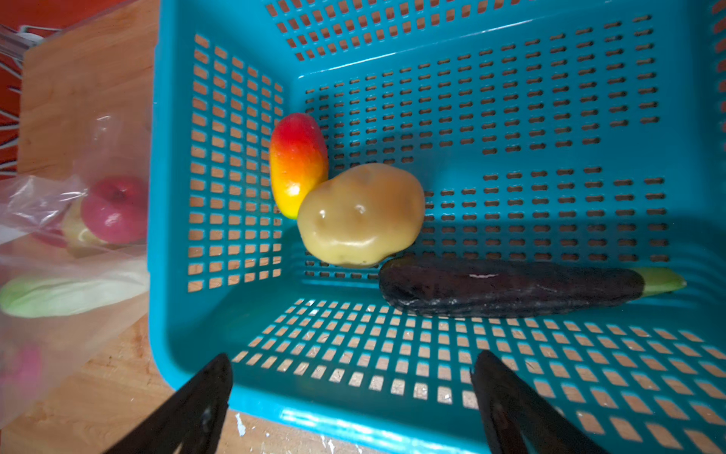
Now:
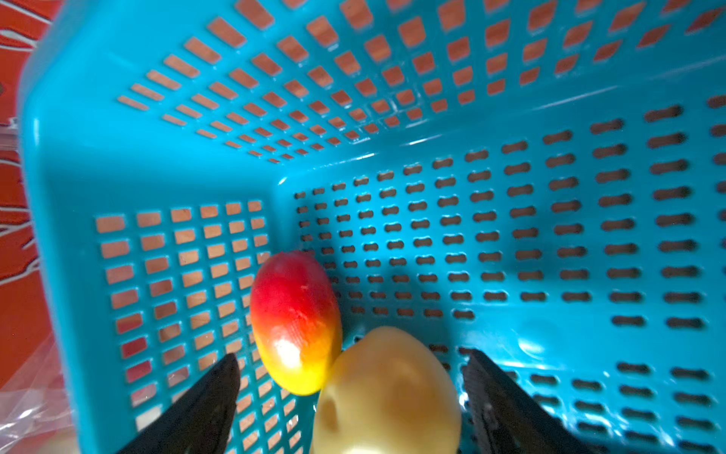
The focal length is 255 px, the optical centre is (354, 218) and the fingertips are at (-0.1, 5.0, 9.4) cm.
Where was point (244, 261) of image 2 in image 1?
[266, 118]
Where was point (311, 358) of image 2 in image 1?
[305, 178]
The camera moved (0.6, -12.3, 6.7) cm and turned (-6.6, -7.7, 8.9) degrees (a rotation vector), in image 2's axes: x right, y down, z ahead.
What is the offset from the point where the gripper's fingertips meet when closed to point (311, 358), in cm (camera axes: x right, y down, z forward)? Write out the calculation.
Match in image 1: (305, 178)
Lens distortion: small
With the camera's turn undone = (305, 178) rotated by (6.6, 7.7, -8.9) degrees = (331, 154)
Shift in y = 154 − 358 = -204 px
Pixels from centre = 154 − 218 = -64 px
Depth = (focal length × move down − pixels from centre × move ahead) / shift = (255 × (-12.3) − (-64) × 6.7) / (-204) = (-3136.5 − (-428.8)) / (-204) = -2707.7 / (-204) = 13.3 cm
Right of the camera ≈ -2.3 cm
Down from the camera ≈ 6.8 cm
Offset = (right, down, depth) − fingertips = (-2.3, 6.8, 13.3) − (-0.1, 5.0, 9.4) = (-2.2, 1.8, 3.9) cm
Between the fingers? no
